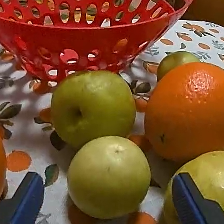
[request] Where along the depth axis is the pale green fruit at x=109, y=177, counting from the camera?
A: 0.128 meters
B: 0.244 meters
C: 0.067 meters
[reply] A
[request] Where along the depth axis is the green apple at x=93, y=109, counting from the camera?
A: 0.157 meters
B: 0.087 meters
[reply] A
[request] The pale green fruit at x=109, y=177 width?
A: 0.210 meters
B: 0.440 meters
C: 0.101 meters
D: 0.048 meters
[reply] D
